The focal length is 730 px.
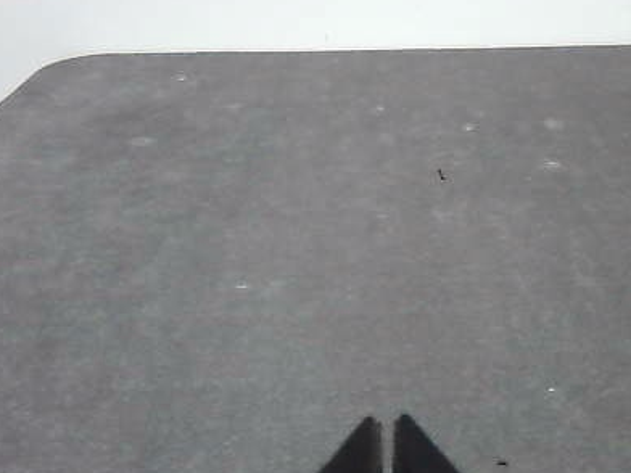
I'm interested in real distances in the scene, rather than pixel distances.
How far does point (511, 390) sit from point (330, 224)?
0.162 m

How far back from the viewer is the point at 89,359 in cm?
33.0

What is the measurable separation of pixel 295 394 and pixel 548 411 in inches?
4.06

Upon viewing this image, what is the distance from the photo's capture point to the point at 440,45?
2.280 ft

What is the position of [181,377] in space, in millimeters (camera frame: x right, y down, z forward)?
(-57, 60, 317)

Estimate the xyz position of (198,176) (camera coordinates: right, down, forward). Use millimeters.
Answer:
(-75, -39, 485)

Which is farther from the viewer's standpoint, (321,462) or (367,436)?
(321,462)

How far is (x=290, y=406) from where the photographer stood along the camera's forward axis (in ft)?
0.973

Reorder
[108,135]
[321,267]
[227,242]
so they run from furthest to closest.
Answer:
[108,135]
[227,242]
[321,267]

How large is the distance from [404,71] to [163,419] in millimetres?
441

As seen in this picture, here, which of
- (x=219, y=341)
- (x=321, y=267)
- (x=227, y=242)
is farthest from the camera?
(x=227, y=242)

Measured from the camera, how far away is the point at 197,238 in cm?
41.5

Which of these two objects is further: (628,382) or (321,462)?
(628,382)

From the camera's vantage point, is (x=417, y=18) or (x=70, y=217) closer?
(x=70, y=217)

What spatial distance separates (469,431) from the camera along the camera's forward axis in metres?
0.277

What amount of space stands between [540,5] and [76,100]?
41.7 centimetres

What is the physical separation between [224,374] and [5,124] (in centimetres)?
35.4

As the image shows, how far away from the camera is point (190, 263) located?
39.5 centimetres

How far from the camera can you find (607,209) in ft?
1.377

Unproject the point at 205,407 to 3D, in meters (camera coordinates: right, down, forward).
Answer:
(-0.044, 0.069, 0.299)

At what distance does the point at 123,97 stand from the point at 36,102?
6.7 centimetres

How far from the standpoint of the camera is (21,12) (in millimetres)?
698

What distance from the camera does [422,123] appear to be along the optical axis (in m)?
0.549
